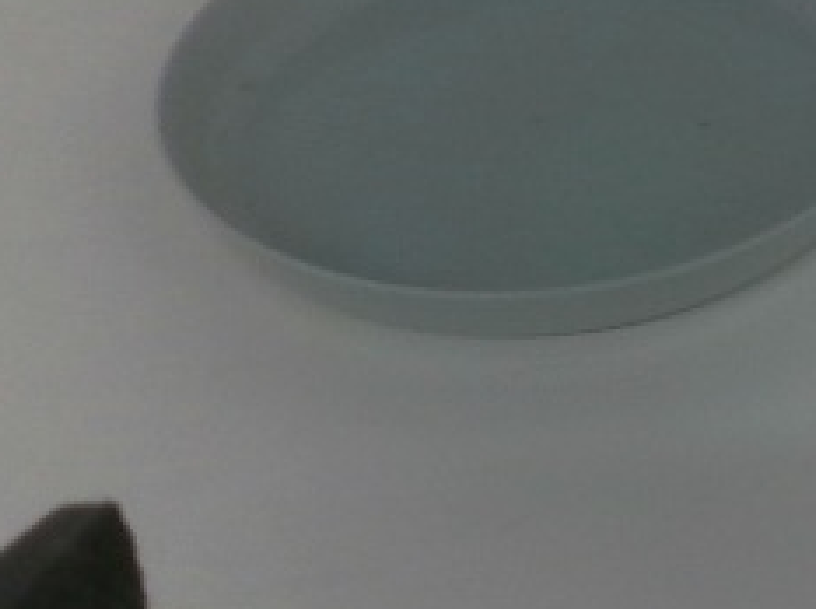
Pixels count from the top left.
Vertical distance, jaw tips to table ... 0.125 m.
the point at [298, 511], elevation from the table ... 0.000 m.
